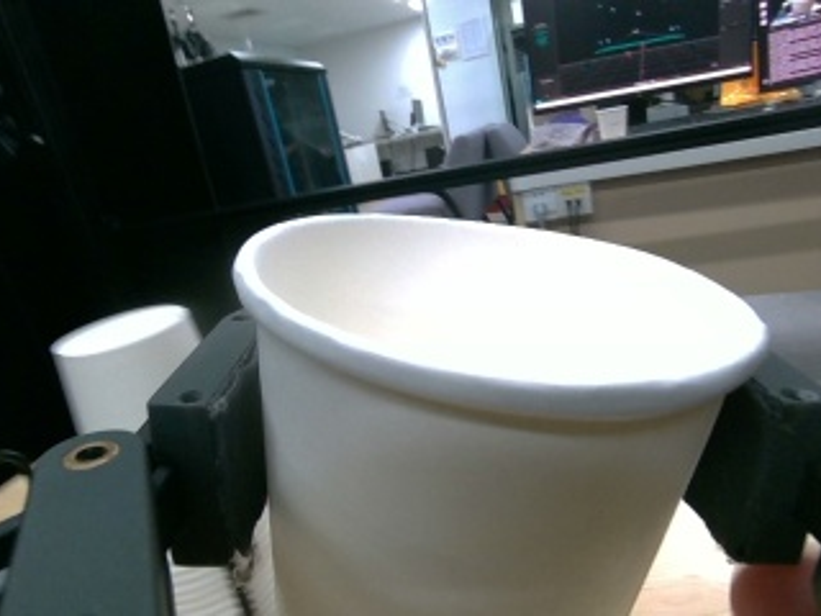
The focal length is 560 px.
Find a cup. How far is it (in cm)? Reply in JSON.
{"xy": [452, 378], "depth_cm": 5.0}
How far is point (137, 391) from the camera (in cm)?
22.5
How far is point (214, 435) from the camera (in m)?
0.068
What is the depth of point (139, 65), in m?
1.307
